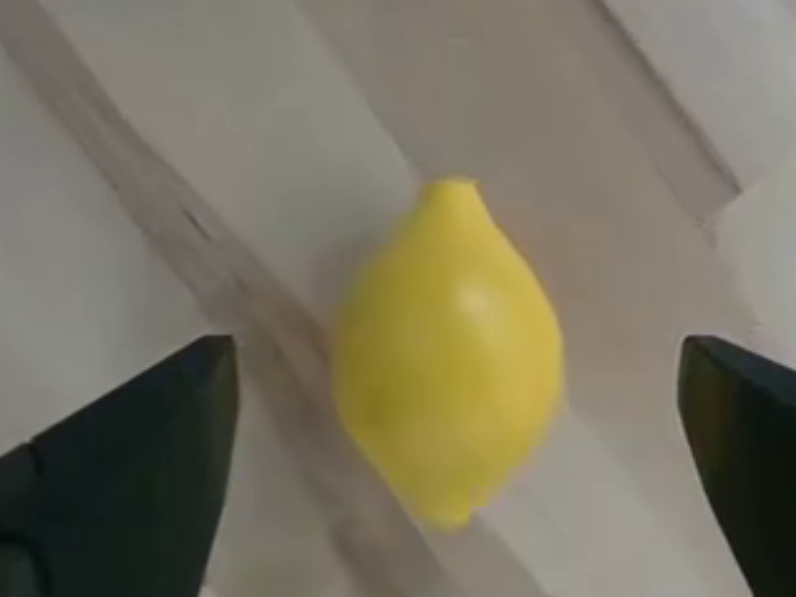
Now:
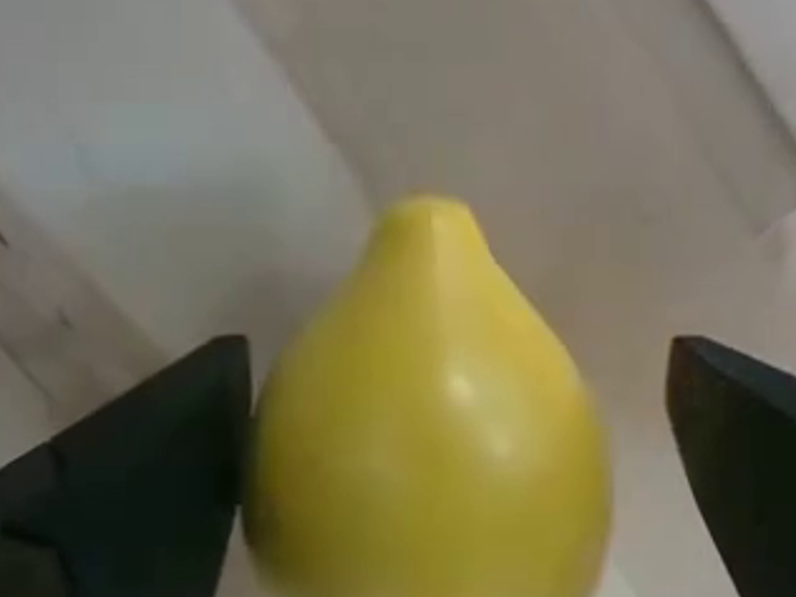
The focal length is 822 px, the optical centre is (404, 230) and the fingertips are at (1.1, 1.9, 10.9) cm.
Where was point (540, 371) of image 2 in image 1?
[517, 292]
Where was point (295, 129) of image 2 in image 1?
[386, 154]
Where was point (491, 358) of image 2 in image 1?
[485, 282]
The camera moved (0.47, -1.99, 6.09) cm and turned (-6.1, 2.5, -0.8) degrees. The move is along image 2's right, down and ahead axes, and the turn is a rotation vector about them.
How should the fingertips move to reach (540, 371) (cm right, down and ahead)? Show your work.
Same point in image 1: (517, 292)
Lens distortion: small
Without the rotation = (517, 292) rotated by (6.1, -2.5, 0.8) degrees = (480, 206)
Parallax in y = 206 - 371 = -165 px
Pixels from centre = 206 - 230 = -24 px
Depth = (focal length × move down - pixels from centre × move ahead) / parallax = (822 × (-1.99) - (-24) × 6.09) / (-165) = (-1635.78 - (-146.16)) / (-165) = -1489.62 / (-165) = 9.0 cm
Right of the camera = (x - centre x) × depth / focal length = (540 - 404) × 9.0 / 822 = 1.5 cm
Down from the camera = (y - centre y) × depth / focal length = (371 - 230) × 9.0 / 822 = 1.5 cm
From the fingertips = (right, down, depth) - fingertips = (1.5, 1.5, 9.0) - (1.1, 1.9, 10.9) = (0.4, -0.4, -1.9) cm
Between the fingers? yes
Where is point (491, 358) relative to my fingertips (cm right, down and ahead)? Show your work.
Same point in image 1: (485, 282)
Lens distortion: small
Without the rotation = (485, 282) rotated by (6.1, -2.5, 0.8) degrees = (449, 195)
Parallax in y = 195 - 358 = -163 px
Pixels from centre = 195 - 230 = -35 px
Depth = (focal length × move down - pixels from centre × move ahead) / parallax = (822 × (-1.99) - (-35) × 6.09) / (-163) = (-1635.78 - (-213.15)) / (-163) = -1422.63 / (-163) = 8.7 cm
Right of the camera = (x - centre x) × depth / focal length = (491 - 404) × 8.7 / 822 = 0.9 cm
Down from the camera = (y - centre y) × depth / focal length = (358 - 230) × 8.7 / 822 = 1.4 cm
From the fingertips = (right, down, depth) - fingertips = (0.9, 1.4, 8.7) - (1.1, 1.9, 10.9) = (-0.2, -0.5, -2.2) cm
Between the fingers? maybe
